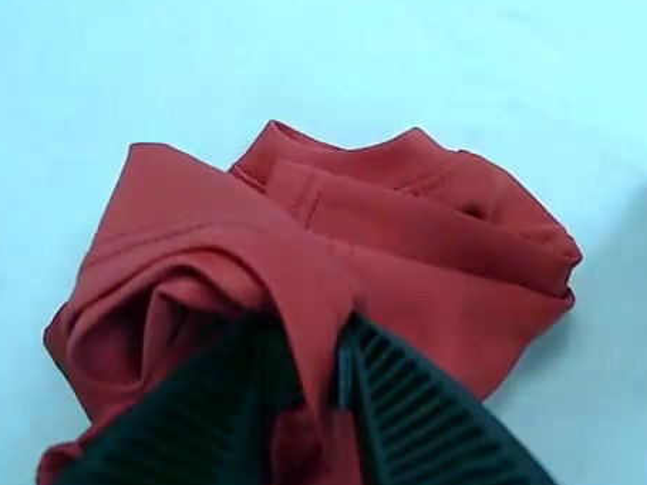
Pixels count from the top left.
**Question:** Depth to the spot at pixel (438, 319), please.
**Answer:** The depth of the spot at pixel (438, 319) is 17.5 centimetres.

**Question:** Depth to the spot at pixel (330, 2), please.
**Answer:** The depth of the spot at pixel (330, 2) is 23.9 centimetres.

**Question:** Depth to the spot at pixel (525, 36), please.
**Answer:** The depth of the spot at pixel (525, 36) is 22.7 centimetres.

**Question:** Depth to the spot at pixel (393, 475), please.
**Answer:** The depth of the spot at pixel (393, 475) is 8.7 centimetres.

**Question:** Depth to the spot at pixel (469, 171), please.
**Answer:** The depth of the spot at pixel (469, 171) is 19.6 centimetres.

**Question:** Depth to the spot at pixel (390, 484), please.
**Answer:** The depth of the spot at pixel (390, 484) is 8.6 centimetres.

